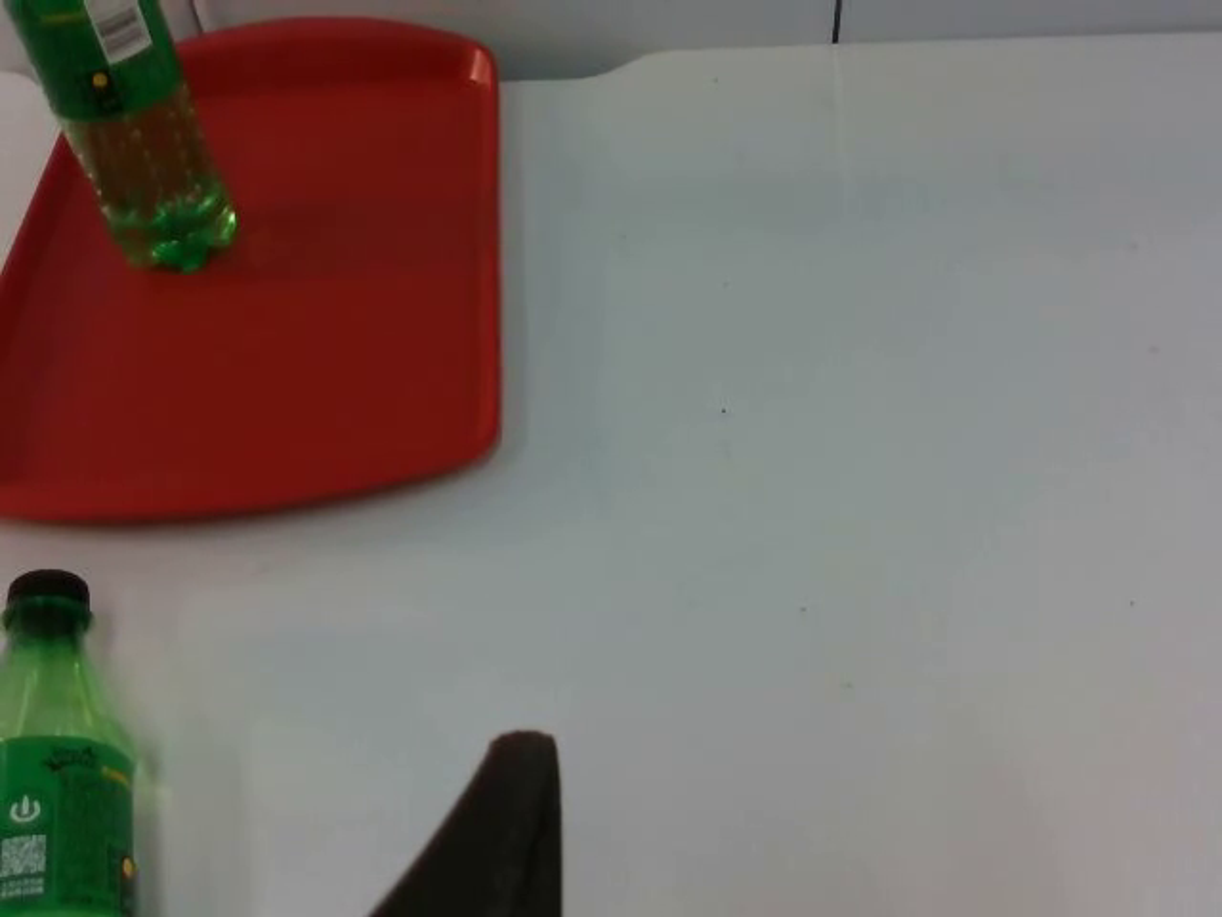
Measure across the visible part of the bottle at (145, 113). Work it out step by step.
Real size ~ 6.0 cm
Opposite edges: (71, 147), (188, 95)
Size in the image = sqrt((188 - 71)**2 + (147 - 95)**2) = 128 px
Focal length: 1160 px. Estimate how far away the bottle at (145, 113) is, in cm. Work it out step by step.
Depth = focal length * real size / size in the image = 1160 * 6.0 / 128 = 54.4 cm
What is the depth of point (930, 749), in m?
0.417
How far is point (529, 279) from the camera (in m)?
0.598
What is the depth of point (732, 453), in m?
0.513
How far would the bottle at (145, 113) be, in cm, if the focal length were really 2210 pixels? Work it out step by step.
Depth = focal length * real size / size in the image = 2210 * 6.0 / 128 = 103.6 cm
